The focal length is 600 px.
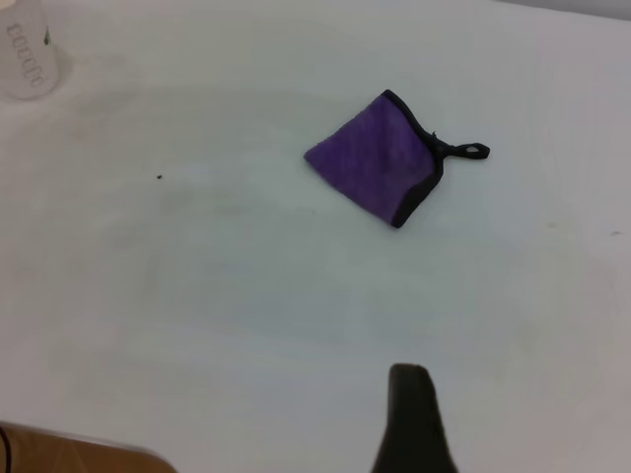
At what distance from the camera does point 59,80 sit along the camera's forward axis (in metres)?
0.64

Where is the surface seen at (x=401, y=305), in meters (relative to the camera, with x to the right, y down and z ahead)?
(0.079, 0.055, 0.514)

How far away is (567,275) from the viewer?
534 millimetres

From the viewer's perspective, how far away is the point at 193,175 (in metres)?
0.58

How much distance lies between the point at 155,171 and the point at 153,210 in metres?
0.04

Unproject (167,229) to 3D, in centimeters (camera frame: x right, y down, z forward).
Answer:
(-13.0, -1.1, 54.7)

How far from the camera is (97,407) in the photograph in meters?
0.46

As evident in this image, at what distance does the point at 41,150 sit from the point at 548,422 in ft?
1.69

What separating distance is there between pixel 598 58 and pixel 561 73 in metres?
0.05

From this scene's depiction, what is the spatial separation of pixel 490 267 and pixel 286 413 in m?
0.22

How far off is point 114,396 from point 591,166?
19.23 inches

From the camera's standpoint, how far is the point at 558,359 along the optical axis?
493 millimetres

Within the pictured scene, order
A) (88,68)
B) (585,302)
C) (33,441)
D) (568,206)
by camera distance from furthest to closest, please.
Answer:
1. (88,68)
2. (568,206)
3. (585,302)
4. (33,441)

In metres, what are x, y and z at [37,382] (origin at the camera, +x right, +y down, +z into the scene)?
(-0.212, 0.110, 0.472)

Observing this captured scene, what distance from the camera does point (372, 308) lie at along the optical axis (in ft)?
1.68

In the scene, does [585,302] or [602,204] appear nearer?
[585,302]

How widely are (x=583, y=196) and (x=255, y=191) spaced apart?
31.3 cm

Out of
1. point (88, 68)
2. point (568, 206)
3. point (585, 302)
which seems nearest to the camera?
point (585, 302)

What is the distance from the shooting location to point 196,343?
491mm

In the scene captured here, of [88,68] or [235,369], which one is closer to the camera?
[235,369]

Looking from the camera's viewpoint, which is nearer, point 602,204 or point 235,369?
point 235,369

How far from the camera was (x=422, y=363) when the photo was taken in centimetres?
48.8

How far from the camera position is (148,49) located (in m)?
0.66
